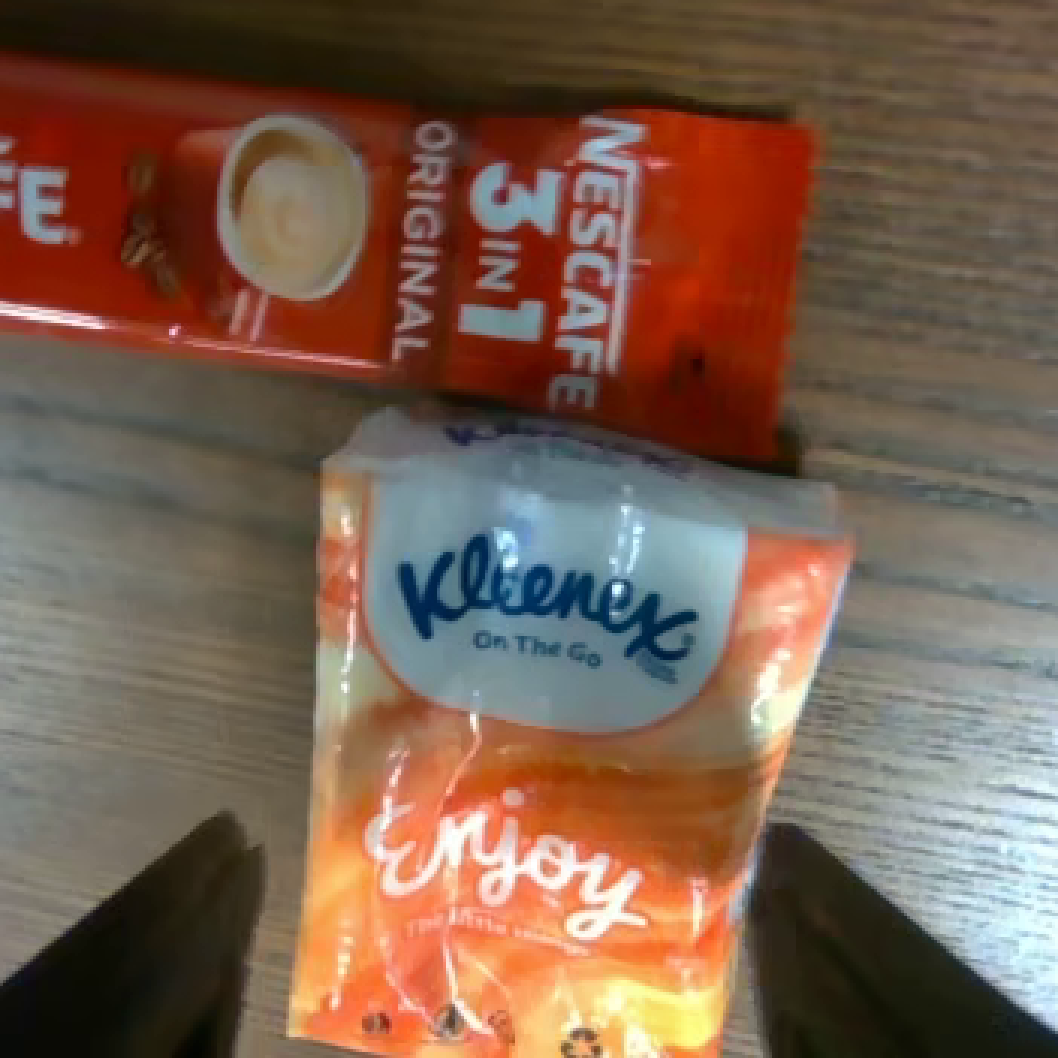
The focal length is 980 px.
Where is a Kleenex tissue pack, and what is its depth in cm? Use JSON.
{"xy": [583, 770], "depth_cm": 9.9}
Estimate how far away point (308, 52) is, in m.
0.110
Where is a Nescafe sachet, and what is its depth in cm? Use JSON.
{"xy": [179, 197], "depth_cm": 10.6}
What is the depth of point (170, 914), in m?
0.073
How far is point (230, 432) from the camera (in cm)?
12.5
